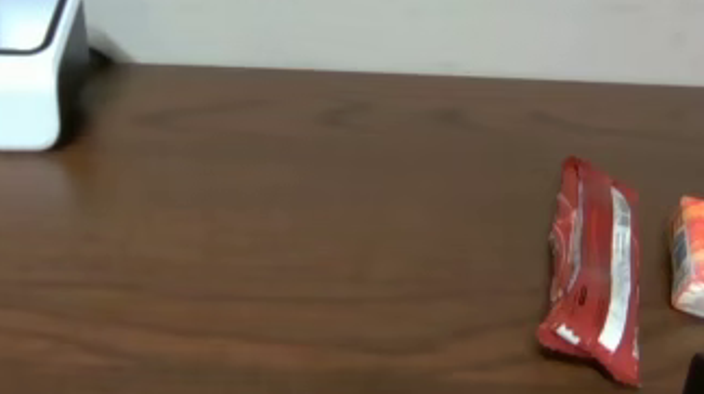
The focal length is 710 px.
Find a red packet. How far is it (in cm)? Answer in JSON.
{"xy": [585, 330], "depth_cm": 32.0}
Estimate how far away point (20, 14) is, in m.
0.492
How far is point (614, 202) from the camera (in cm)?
40.4
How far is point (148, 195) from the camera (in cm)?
44.3
